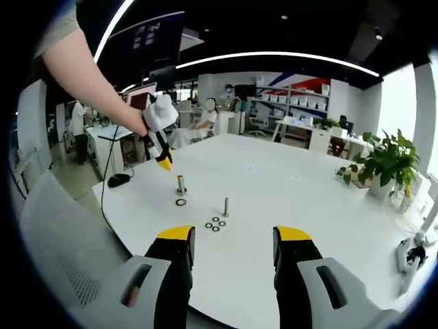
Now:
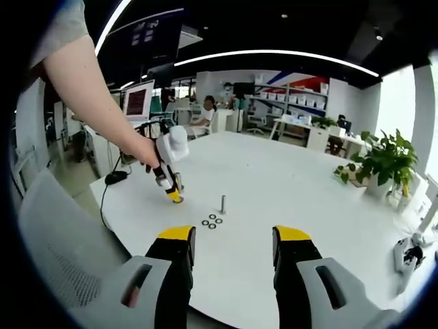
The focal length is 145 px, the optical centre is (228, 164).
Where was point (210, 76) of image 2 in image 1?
[211, 78]
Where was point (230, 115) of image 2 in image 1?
[232, 117]
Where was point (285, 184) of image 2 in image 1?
[287, 186]
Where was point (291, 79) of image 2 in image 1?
[293, 81]
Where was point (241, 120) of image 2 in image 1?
[243, 123]
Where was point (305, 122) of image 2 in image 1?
[307, 123]
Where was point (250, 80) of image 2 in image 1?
[251, 82]
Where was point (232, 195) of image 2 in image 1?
[234, 196]
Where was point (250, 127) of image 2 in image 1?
[252, 129]
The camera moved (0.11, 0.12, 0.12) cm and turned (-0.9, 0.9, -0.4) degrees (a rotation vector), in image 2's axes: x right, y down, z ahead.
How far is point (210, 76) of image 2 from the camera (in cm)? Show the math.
Same point in image 1: (211, 78)
Lens distortion: too large to triangulate
Depth ≈ 531.2 cm
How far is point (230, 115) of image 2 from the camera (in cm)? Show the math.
Same point in image 1: (232, 117)
Lens distortion: small
With the camera's turn undone = (232, 117) rotated by (0.9, -0.9, 0.4) degrees = (230, 115)
Disparity in x = 230 - 230 = 0 px, too small to triangulate
Depth ≈ 388.9 cm
